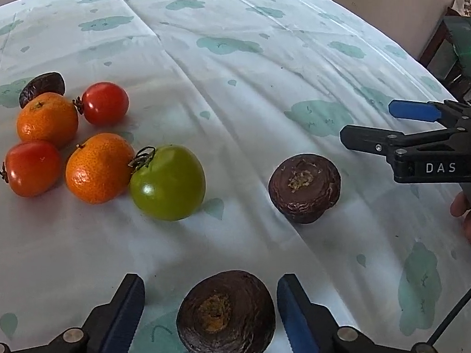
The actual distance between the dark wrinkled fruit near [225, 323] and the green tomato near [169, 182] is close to 6.4 centimeters.
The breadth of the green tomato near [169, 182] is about 3.5 centimeters.
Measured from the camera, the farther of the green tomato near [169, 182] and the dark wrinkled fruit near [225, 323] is the green tomato.
